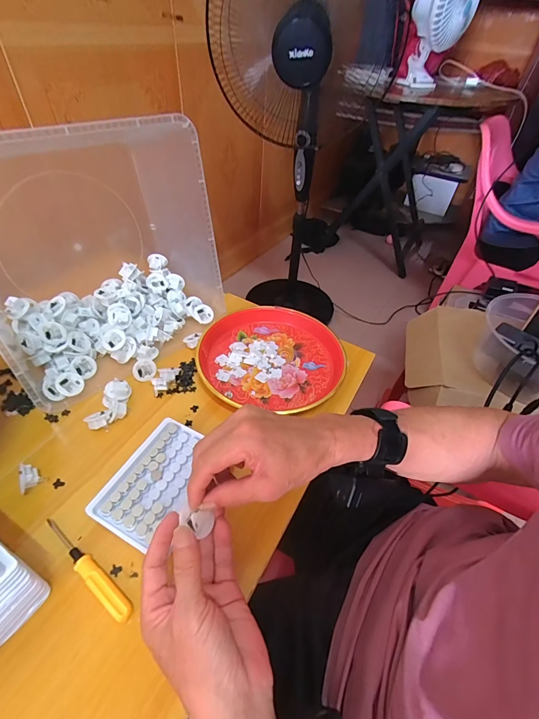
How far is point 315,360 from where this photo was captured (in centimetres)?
53.7

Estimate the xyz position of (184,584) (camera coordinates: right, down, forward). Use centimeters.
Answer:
(-6.4, 17.0, 25.6)

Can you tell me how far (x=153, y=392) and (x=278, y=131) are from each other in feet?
2.237

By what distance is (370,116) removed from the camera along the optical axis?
1274mm

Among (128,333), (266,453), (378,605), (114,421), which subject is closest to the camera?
(266,453)

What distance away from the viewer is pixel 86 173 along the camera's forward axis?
45.0 centimetres

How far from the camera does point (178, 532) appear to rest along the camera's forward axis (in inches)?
10.98

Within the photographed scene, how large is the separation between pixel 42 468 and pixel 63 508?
2.28 inches

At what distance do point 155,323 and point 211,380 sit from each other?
0.133 m

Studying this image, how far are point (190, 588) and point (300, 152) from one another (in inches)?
36.46

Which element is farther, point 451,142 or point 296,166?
point 451,142

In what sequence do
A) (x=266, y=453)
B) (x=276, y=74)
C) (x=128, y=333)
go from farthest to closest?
(x=276, y=74) > (x=128, y=333) > (x=266, y=453)

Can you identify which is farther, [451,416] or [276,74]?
[276,74]

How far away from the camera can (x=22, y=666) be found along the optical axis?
278 mm

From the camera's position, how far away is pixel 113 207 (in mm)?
493

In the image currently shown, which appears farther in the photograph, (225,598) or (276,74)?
(276,74)

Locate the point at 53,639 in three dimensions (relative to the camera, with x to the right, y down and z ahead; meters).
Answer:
(-0.184, 0.239, 0.289)

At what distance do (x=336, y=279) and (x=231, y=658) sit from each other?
1.346m

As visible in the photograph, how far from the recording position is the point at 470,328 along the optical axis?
2.283ft

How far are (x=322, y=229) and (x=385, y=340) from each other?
678 mm

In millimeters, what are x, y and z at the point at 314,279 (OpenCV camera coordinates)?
(185, -329, 1393)

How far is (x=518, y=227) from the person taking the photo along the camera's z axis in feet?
3.116

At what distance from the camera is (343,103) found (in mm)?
1193
